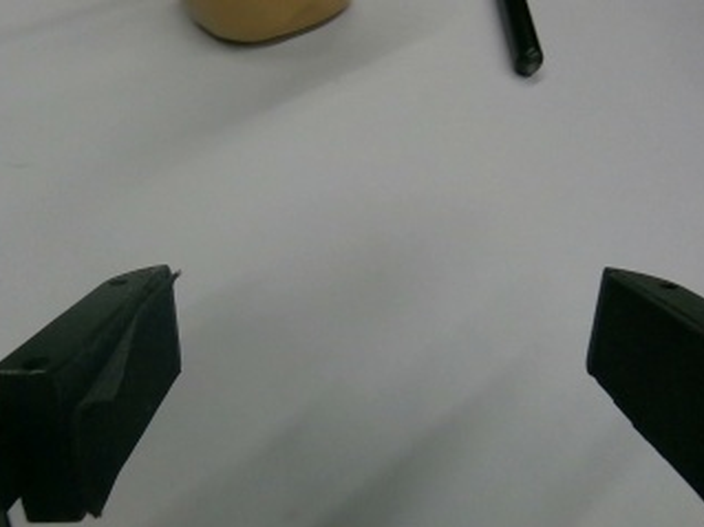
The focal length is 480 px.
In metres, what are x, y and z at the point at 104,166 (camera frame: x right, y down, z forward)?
(-0.089, -0.035, 0.169)

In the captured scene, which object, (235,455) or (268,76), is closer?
(235,455)

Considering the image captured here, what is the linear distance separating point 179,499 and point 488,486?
7.8 cm

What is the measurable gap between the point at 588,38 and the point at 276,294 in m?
0.20

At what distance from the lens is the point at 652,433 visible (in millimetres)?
80

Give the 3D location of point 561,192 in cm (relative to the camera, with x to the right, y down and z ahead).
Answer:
(7.8, -2.6, 18.0)

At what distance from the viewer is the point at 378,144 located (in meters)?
0.18

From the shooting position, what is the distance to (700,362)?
0.07 m

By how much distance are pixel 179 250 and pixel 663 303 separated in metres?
0.13

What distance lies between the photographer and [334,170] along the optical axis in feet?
0.58

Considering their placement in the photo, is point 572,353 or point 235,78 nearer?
point 572,353

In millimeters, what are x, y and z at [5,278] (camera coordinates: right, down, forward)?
(-106, 5, 142)

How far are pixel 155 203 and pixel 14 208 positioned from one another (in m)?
0.05

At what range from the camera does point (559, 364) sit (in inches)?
5.64

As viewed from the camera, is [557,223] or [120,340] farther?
[557,223]

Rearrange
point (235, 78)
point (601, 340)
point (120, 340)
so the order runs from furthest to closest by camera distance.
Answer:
1. point (235, 78)
2. point (601, 340)
3. point (120, 340)

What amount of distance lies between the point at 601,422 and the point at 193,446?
0.11 meters

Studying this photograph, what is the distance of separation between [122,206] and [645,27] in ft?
0.85

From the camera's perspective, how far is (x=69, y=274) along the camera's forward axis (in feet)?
0.48

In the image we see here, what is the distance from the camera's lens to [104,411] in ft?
0.22

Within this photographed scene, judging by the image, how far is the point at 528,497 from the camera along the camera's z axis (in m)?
0.12

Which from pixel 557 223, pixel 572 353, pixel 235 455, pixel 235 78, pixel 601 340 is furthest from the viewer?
pixel 235 78

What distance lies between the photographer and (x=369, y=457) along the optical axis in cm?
12.5
